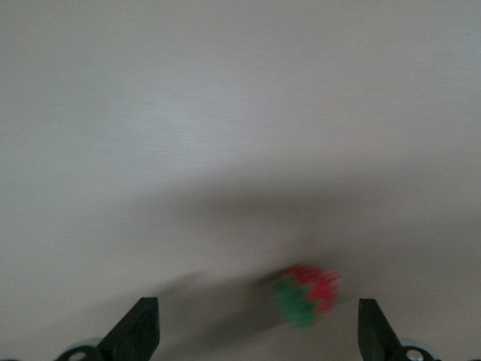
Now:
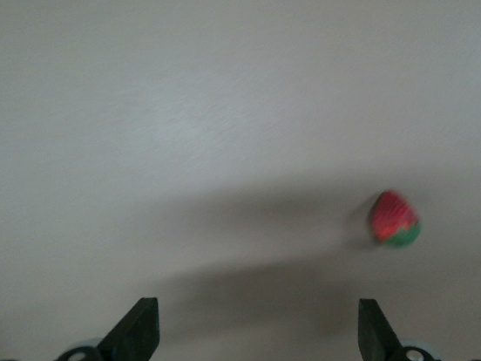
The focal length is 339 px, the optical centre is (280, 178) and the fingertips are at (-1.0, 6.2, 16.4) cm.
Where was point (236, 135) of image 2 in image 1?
[226, 125]
